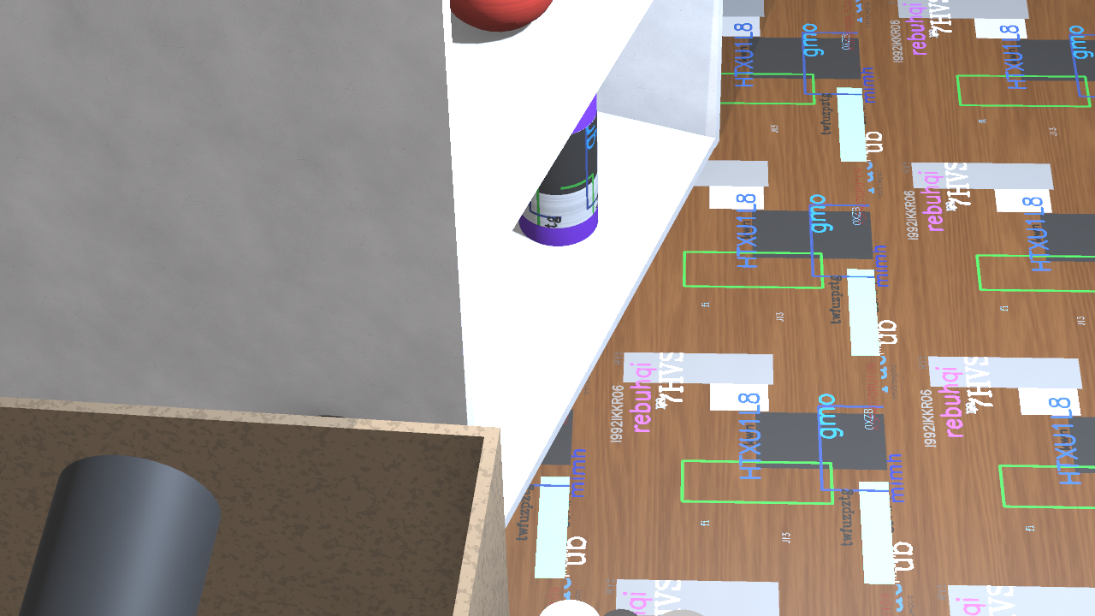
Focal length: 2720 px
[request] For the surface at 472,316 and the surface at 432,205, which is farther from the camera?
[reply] the surface at 472,316
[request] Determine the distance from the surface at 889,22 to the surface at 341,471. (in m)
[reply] 0.71 m
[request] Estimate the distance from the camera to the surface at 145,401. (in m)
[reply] 1.50 m
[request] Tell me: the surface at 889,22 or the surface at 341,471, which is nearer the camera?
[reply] the surface at 341,471
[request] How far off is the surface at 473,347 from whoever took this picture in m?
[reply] 1.62 m
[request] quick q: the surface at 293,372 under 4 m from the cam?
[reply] yes
